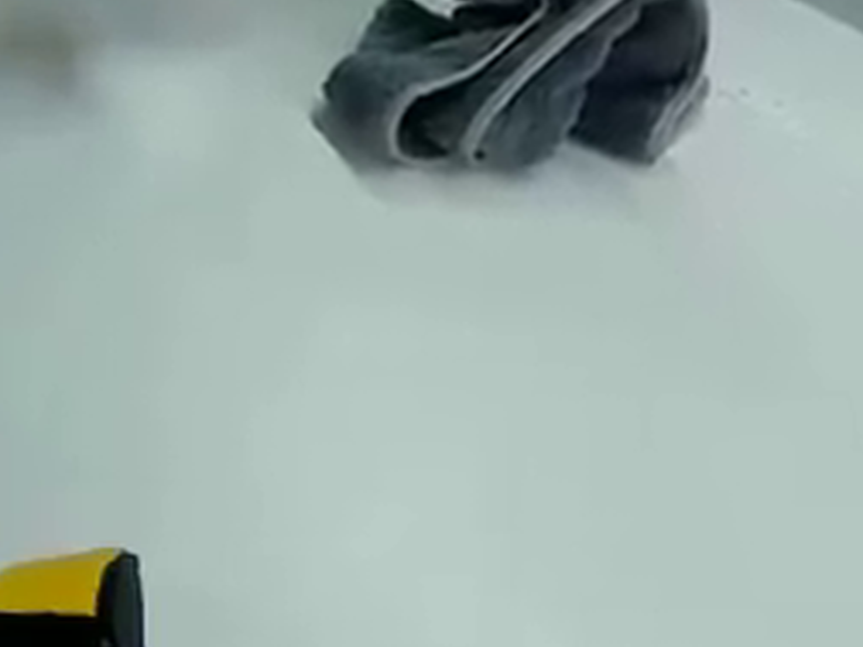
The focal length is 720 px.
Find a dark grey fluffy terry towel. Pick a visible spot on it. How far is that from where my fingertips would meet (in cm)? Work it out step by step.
Where the fingertips would meet: at (588, 515), depth ≈ 12.8 cm
Dark grey fluffy terry towel: at (559, 46), depth ≈ 39.8 cm
Forward = object depth − fingertip depth = 39.8 − 12.8 = 27.0 cm
Right of the fingertips ≈ 0.6 cm
Down from the fingertips ≈ -15.4 cm
Straight-line distance = √(forward² + right² + down²) = √(27.0² + 0.6² + (-15.4)²) = 31.1 cm
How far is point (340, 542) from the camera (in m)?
0.200
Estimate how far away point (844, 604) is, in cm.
21.3
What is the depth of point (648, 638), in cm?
19.3
